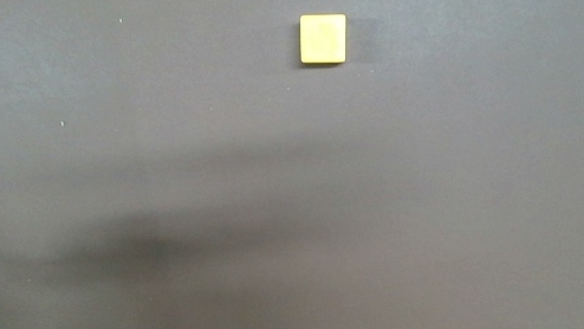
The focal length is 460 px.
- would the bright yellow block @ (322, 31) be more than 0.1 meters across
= No.
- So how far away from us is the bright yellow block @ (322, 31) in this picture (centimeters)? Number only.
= 50.6
